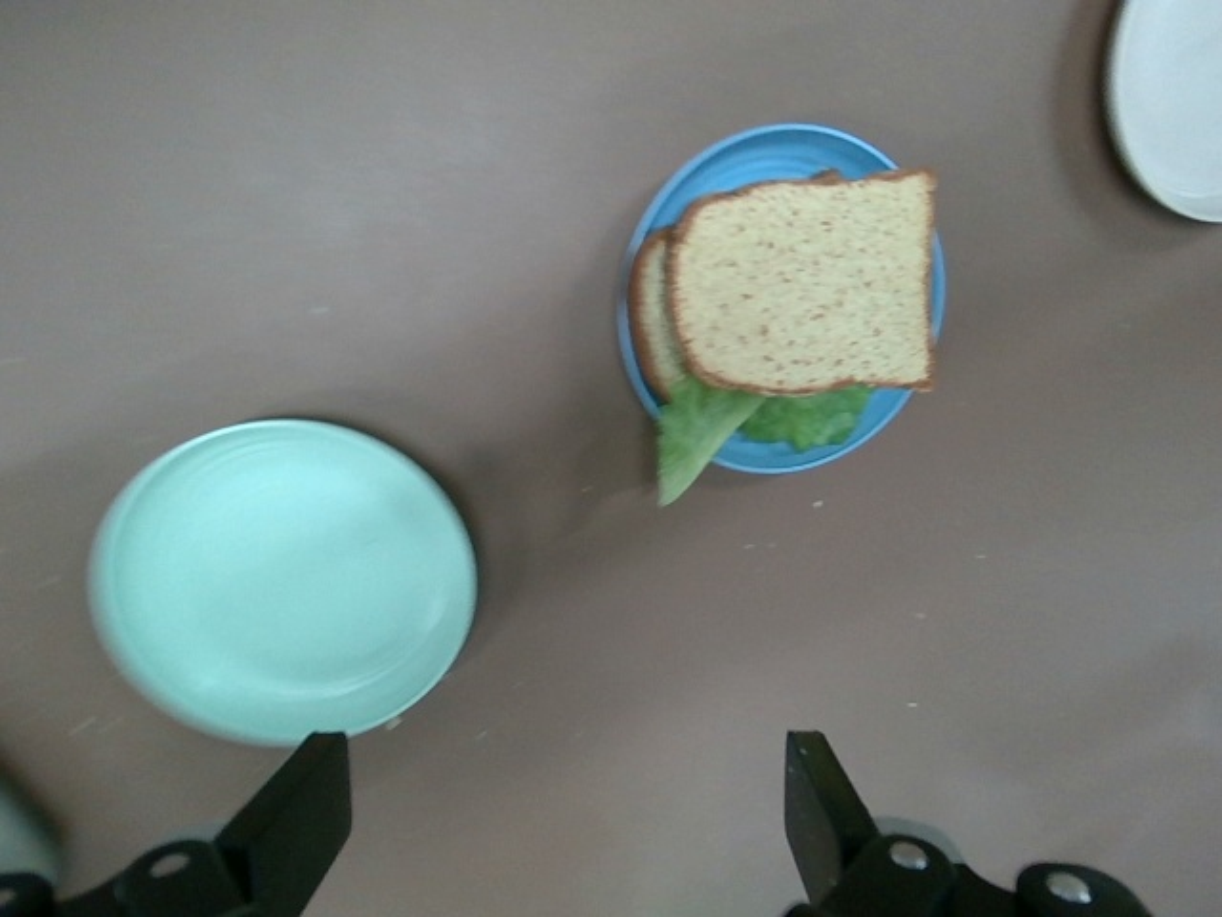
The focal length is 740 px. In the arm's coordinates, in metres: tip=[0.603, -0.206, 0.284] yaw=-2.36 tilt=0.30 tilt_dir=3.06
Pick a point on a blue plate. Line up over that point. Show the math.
Blue plate: at (281, 572)
Going straight down, the gripper lands at: (501, 424)
Error right in the image: about -0.135 m
Error up in the image: about -0.078 m
Image right, in the arm's axes = (cos(yaw), sin(yaw)) = (cos(-2.36), sin(-2.36)) = (-0.710, -0.704)
Image up, in the arm's axes = (-sin(yaw), cos(yaw)) = (0.704, -0.710)
Move = error right * image right + error up * image up = -0.135 * (-0.710, -0.704) + (-0.078) * (0.704, -0.710) = (0.041, 0.150) m
New position = tip + move = (0.603, -0.206) + (0.041, 0.150) = (0.644, -0.056) m
Length of the move = sqrt(0.041^2 + 0.150^2) = 0.156 m
Lined up to begin with (within 0.02 m)? 0.156 >= 0.02, so no
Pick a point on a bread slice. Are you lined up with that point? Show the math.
Bread slice: at (795, 277)
Going straight down, the gripper lands at: (501, 424)
Error right in the image: about 0.157 m
Error up in the image: about 0.083 m
Image right, in the arm's axes = (cos(yaw), sin(yaw)) = (cos(-2.36), sin(-2.36)) = (-0.710, -0.704)
Image up, in the arm's axes = (-sin(yaw), cos(yaw)) = (0.704, -0.710)
Move = error right * image right + error up * image up = 0.157 * (-0.710, -0.704) + 0.083 * (0.704, -0.710) = (-0.053, -0.169) m
New position = tip + move = (0.603, -0.206) + (-0.053, -0.169) = (0.550, -0.375) m
Length of the move = sqrt((-0.053)^2 + (-0.169)^2) = 0.177 m
Lined up (within 0.02 m)? 0.177 >= 0.02, so no
